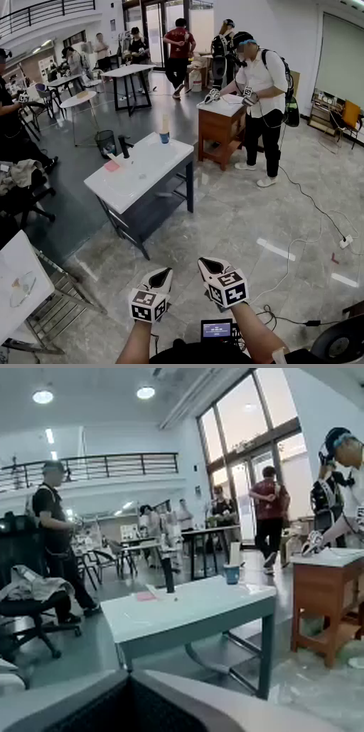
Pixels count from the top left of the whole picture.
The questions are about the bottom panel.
Q1. From where this photo was taken, how far away is the cup at [231, 572], in meters? Tell me briefly.
A1. Its depth is about 1.06 m.

Q2. From where this photo was taken, how far away is the point at [0, 527], in meters? Tell me briefly.
A2. Its depth is about 1.42 m.

Q3. From where this photo was taken, how far away is the point at [235, 653], in meters? Tell me briefly.
A3. Its depth is about 1.06 m.

